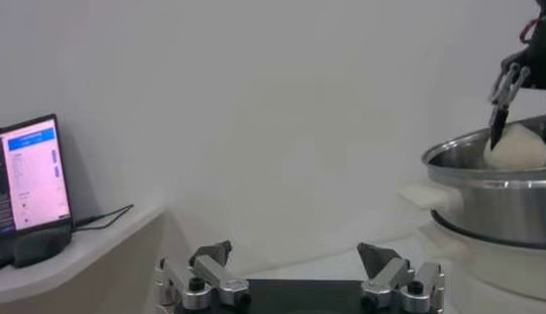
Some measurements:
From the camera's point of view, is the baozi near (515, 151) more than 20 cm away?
yes
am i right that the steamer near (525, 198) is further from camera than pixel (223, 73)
no
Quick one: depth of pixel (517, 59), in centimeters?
39.5 cm
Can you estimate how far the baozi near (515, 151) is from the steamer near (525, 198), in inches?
6.7 in
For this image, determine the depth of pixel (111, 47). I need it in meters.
0.741 m
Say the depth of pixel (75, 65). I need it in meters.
0.757 m
